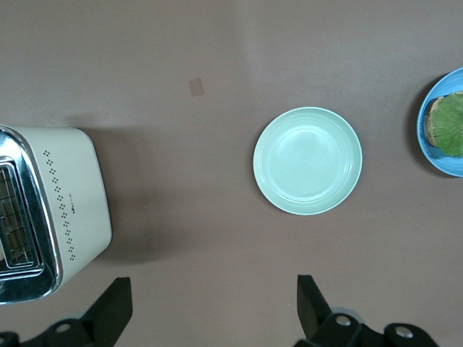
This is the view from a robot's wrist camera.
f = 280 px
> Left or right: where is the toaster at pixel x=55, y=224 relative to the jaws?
Left, as far as I can tell.
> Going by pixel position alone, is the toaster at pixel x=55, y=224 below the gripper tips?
No.
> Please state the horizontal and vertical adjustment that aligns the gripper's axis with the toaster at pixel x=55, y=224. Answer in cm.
The gripper should go 23.9 centimeters left and 2.4 centimeters down.
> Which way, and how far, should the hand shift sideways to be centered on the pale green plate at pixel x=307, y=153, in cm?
Maybe 14.9 centimeters right.
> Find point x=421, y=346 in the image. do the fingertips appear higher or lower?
The fingertips are higher in the image.
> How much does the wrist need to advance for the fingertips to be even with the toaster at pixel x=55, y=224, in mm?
222 millimeters along the approach axis.
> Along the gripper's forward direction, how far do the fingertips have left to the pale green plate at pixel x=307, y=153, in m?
Roughly 0.372 meters ahead of the tips.
